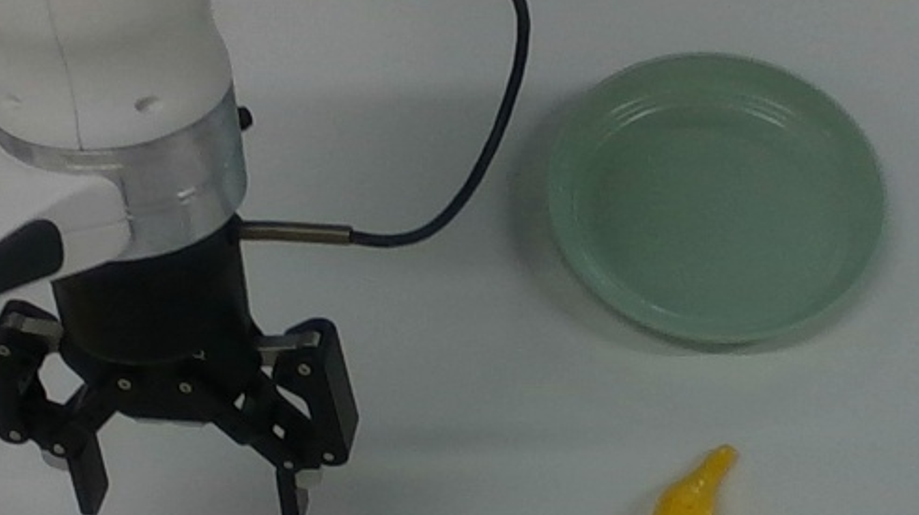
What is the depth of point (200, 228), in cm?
59.8
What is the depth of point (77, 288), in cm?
61.5
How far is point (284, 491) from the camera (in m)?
0.71
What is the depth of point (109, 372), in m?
0.67
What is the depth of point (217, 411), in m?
0.68
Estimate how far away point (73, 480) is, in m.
0.72
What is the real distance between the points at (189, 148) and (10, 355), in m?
0.15
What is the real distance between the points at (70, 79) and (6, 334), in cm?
15.7
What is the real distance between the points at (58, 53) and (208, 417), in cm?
18.4
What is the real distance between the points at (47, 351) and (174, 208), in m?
0.13
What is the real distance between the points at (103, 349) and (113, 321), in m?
0.02
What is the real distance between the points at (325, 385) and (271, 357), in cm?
2.5
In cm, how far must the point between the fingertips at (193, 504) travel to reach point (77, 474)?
5.3
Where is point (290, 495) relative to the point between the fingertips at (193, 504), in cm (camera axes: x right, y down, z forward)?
4.6, -0.5, -2.9
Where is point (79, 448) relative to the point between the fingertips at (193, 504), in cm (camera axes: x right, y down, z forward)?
-4.5, -2.5, -2.5
